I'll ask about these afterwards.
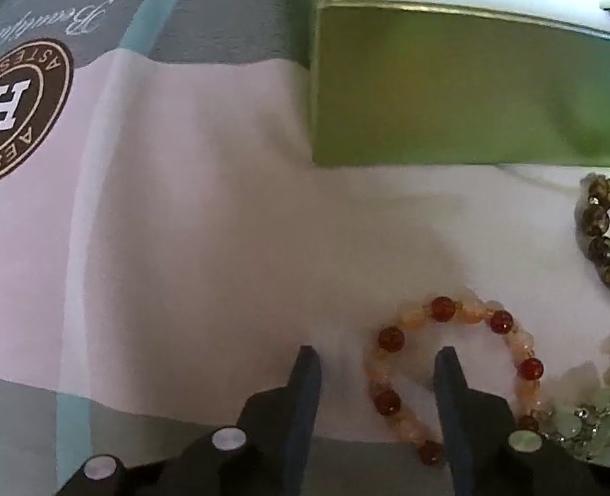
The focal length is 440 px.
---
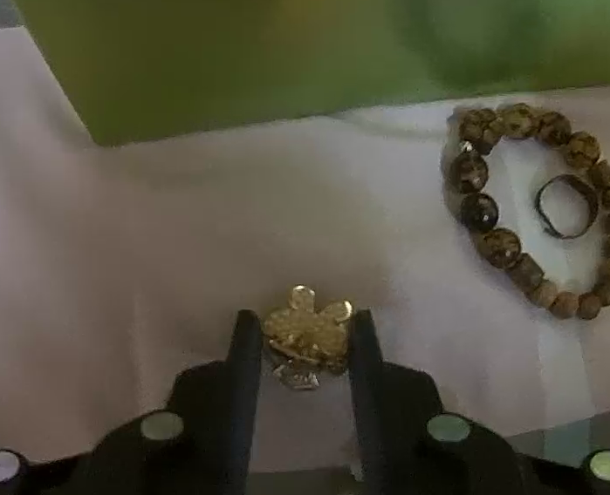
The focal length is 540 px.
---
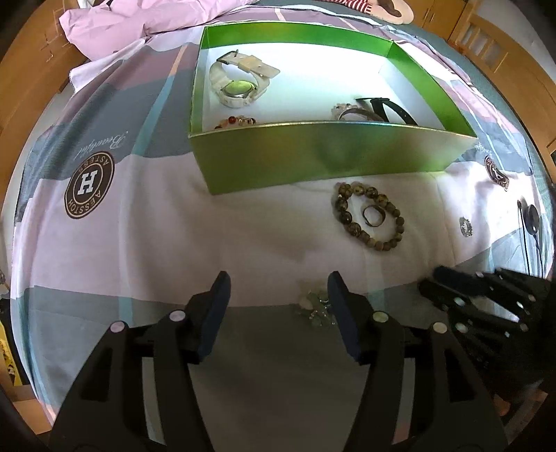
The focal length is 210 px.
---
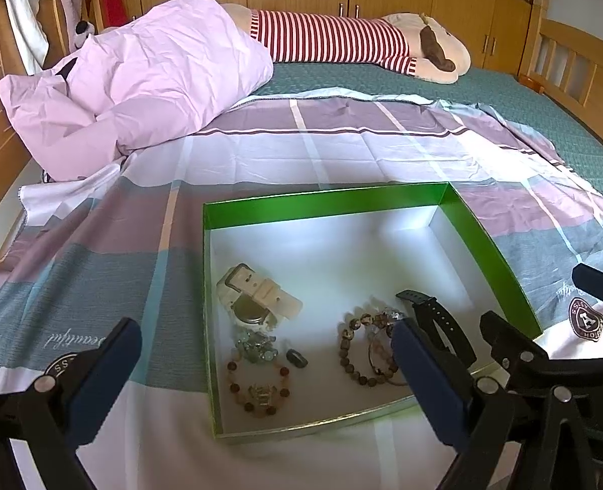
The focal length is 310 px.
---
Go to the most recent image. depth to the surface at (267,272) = 12.5 inches
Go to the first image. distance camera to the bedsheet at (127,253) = 5.5 inches
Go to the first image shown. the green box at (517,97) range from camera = 4.2 inches
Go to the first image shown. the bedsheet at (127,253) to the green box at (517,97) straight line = 5.2 inches
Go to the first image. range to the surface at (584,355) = 4.9 inches
